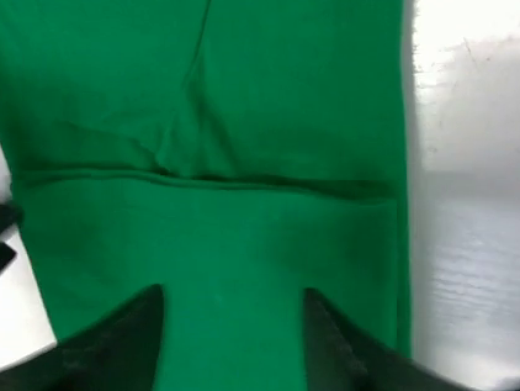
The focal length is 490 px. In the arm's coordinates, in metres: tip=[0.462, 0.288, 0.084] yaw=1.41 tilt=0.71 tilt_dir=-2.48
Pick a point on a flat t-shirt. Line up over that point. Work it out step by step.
Flat t-shirt: pixel (203, 67)
Going straight down, the gripper lands at: (302, 242)
Offset right in the picture ≈ -0.043 m
Offset up in the picture ≈ 0.063 m
Picture right, in the arm's axes = (cos(yaw), sin(yaw)) = (cos(1.41), sin(1.41)) = (0.160, 0.987)
Picture up, in the arm's axes = (-sin(yaw), cos(yaw)) = (-0.987, 0.160)
Move = offset right · picture right + offset up · picture up = -0.043 · (0.160, 0.987) + 0.063 · (-0.987, 0.160) = (-0.069, -0.032) m
Target = tip + move = (0.462, 0.288) + (-0.069, -0.032) = (0.393, 0.256) m
Length of the move = √((-0.069)² + (-0.032)²) = 0.076 m
Lined up before the move (within 0.02 m)? 0.076 ≥ 0.02, so no
